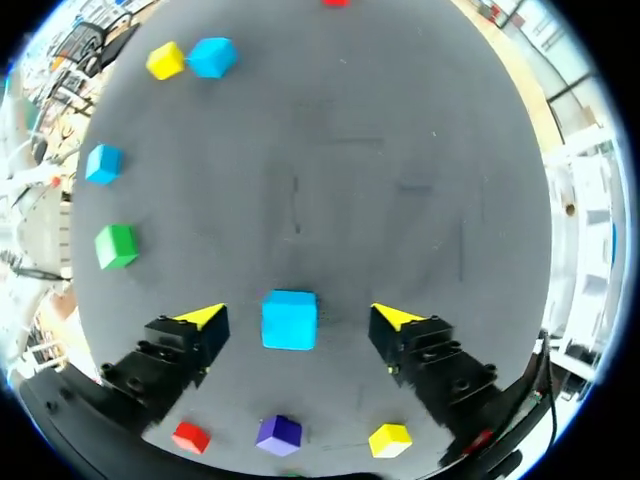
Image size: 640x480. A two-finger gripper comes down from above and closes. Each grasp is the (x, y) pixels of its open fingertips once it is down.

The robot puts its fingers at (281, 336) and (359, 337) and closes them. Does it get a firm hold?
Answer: No

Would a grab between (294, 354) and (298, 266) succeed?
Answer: Yes

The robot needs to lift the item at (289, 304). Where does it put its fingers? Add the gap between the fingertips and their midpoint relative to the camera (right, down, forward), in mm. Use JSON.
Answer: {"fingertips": [[253, 310], [333, 315]], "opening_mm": 54, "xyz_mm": [-9, 54, 134]}

